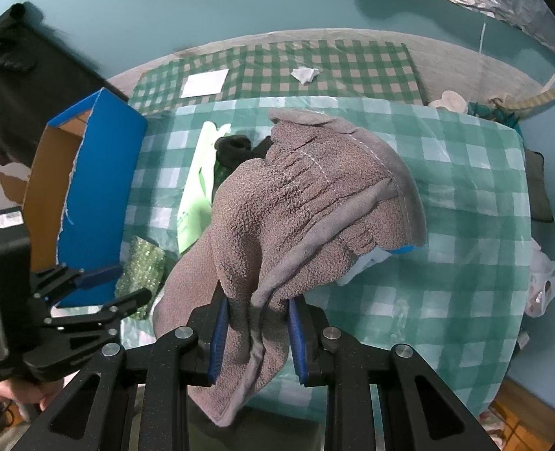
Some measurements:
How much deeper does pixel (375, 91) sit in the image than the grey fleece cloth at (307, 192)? 20.5 inches
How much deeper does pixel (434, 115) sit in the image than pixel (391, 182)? 6.0 inches
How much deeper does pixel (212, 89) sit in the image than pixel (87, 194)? 19.7 inches
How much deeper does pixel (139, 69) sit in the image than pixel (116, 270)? 25.1 inches
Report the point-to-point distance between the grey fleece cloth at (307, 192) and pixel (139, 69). 49.5 inches
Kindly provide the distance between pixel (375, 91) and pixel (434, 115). 18.3 inches
